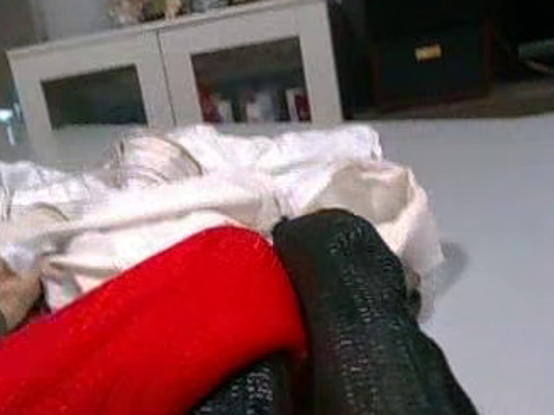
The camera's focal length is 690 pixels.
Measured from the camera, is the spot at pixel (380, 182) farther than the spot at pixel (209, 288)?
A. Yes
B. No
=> A
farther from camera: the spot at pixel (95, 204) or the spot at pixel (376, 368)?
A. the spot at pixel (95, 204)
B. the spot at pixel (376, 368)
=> A
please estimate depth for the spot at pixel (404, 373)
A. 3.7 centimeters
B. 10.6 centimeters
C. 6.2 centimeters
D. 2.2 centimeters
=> C
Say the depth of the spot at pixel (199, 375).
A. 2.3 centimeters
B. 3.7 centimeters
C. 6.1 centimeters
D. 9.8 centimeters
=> C
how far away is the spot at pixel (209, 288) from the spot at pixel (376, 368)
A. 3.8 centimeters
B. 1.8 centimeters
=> B
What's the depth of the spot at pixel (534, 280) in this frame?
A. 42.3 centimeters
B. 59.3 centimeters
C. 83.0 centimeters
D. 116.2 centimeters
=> A
